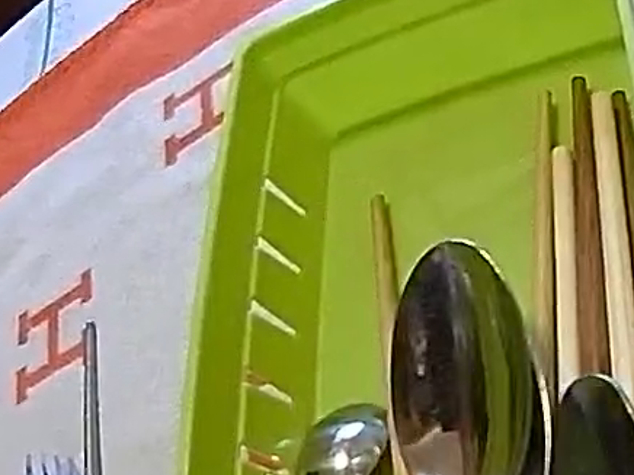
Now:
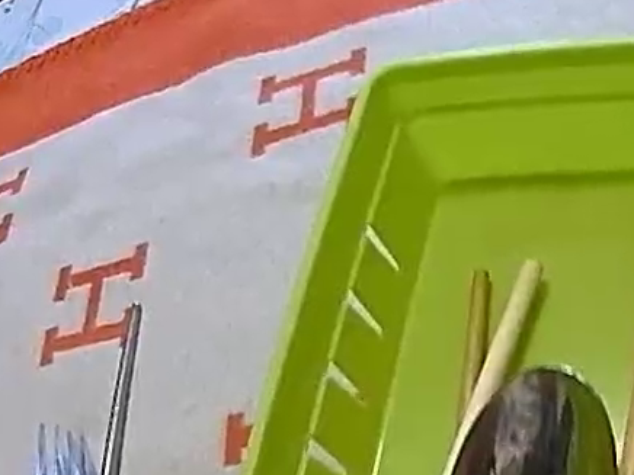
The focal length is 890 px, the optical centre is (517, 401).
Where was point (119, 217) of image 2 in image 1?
[61, 254]
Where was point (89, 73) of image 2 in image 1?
[12, 143]
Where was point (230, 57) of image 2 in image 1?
[131, 90]
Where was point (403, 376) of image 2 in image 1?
[328, 305]
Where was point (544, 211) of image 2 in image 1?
[426, 130]
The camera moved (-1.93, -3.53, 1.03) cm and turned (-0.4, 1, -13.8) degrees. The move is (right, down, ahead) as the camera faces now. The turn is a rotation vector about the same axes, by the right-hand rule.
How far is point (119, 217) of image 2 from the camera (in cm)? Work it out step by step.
In image 1: (61, 254)
Lens distortion: too large to triangulate
Estimated depth ≈ 31.5 cm
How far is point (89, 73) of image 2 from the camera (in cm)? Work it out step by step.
In image 1: (12, 143)
Lens distortion: too large to triangulate
Estimated depth ≈ 37.5 cm
